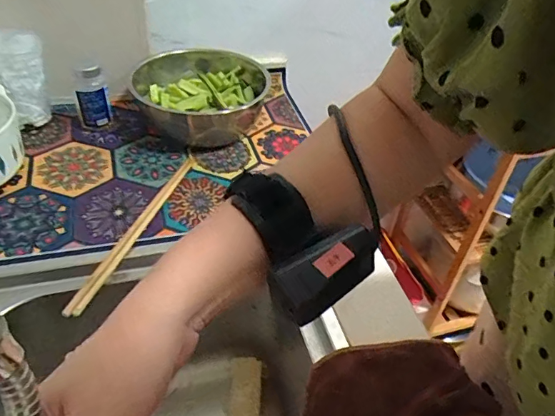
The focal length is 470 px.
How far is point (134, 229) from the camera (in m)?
0.57
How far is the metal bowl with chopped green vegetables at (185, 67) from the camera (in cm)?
75.7
